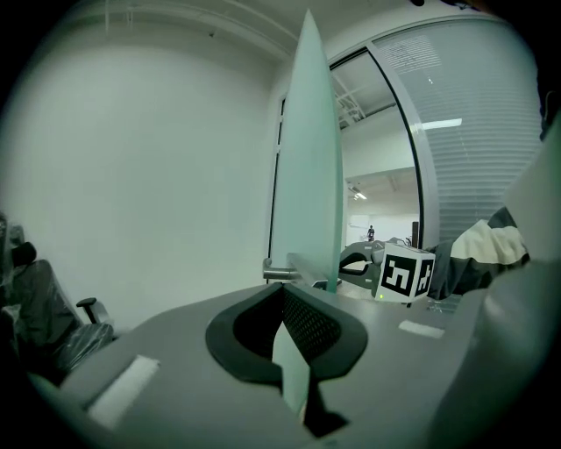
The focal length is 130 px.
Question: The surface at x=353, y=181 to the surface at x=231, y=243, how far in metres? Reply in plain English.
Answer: The surface at x=353, y=181 and the surface at x=231, y=243 sit about 2.502 meters from each other.

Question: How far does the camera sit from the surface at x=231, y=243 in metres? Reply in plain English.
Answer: The range from the camera to the surface at x=231, y=243 is 0.945 meters.

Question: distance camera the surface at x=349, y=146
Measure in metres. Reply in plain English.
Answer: Measured from the camera, the surface at x=349, y=146 is 2.180 meters away.

